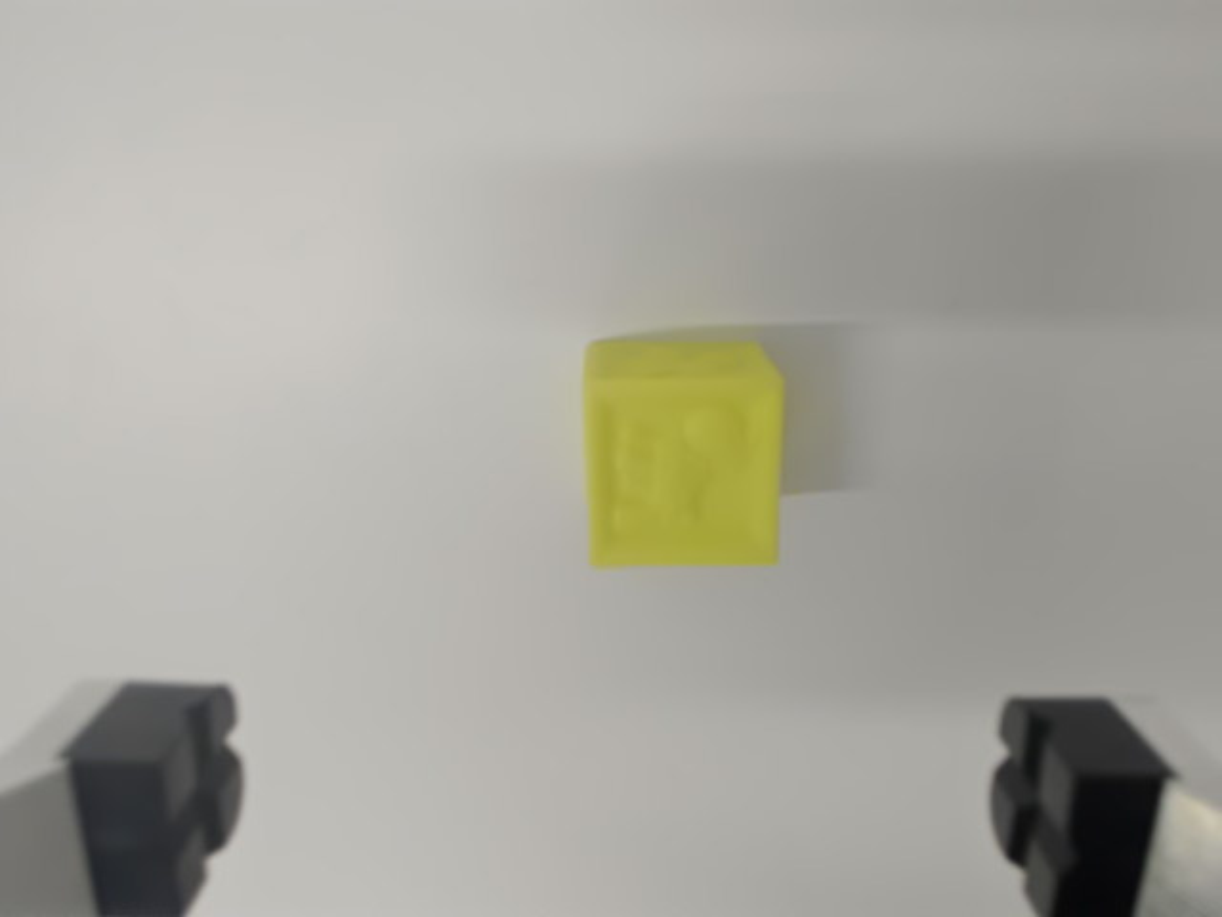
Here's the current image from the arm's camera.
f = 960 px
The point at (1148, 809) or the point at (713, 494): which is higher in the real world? It's the point at (1148, 809).
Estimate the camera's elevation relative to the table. The camera is at 30.1 centimeters.
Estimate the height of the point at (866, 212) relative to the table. Its height is 0.0 centimeters.
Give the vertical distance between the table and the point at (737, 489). It's 5.2 centimeters up.
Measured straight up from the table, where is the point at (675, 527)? It's 5.2 centimeters up.
